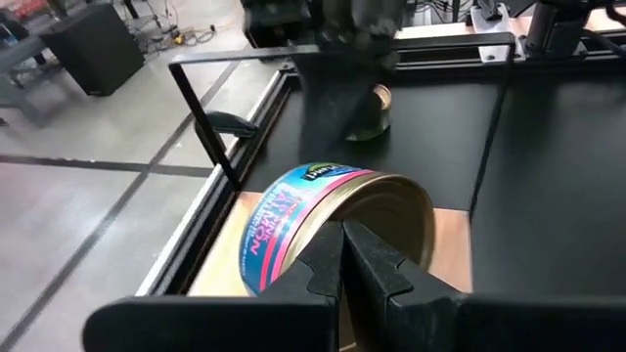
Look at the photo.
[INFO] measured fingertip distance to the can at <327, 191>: 18mm
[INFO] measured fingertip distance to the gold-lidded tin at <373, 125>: 279mm
